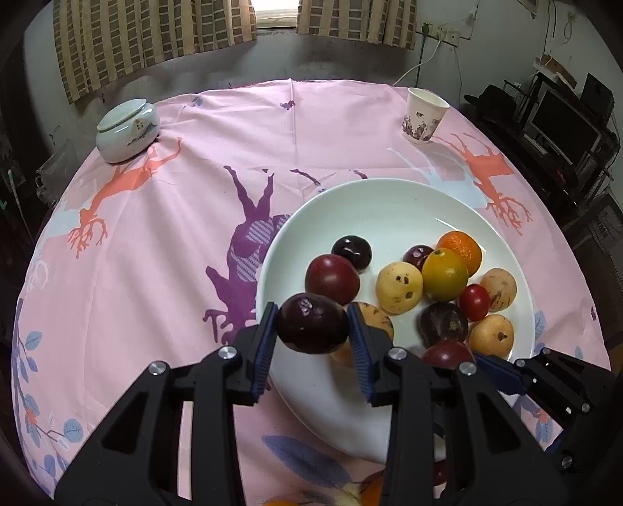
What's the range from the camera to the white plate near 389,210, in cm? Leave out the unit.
23.2

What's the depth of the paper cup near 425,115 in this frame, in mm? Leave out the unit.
297

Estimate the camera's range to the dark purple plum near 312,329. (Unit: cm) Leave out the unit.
10.2

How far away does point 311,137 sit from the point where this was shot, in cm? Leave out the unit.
33.3

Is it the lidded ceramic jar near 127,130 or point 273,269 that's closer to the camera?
point 273,269

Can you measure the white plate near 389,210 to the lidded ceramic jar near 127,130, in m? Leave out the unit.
0.421

